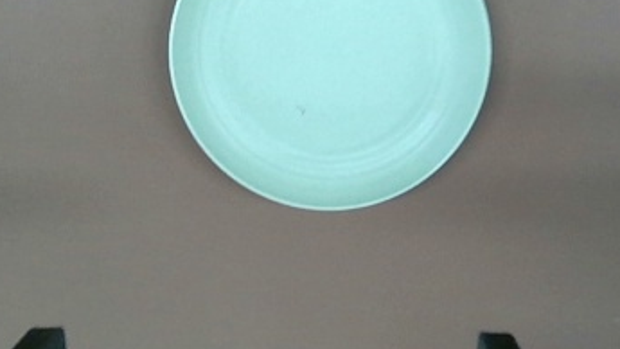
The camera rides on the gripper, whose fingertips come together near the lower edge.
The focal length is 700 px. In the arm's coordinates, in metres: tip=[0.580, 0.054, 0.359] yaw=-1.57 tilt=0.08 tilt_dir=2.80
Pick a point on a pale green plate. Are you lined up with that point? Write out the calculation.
Pale green plate: at (331, 51)
Spot straight below the gripper: (318, 82)
Gap right in the image ≈ 0.010 m
Gap up in the image ≈ 0.023 m
Image right, in the arm's axes = (cos(yaw), sin(yaw)) = (cos(-1.57), sin(-1.57)) = (0.001, -1.000)
Image up, in the arm's axes = (-sin(yaw), cos(yaw)) = (1.000, 0.001)
Move = gap right · image right + gap up · image up = 0.010 · (0.001, -1.000) + 0.023 · (1.000, 0.001) = (0.023, -0.010) m
Target = tip + move = (0.580, 0.054) + (0.023, -0.010) = (0.603, 0.044) m
Length of the move = √(0.023² + (-0.010)²) = 0.025 m
Lined up (within 0.02 m)? 0.025 ≥ 0.02, so no
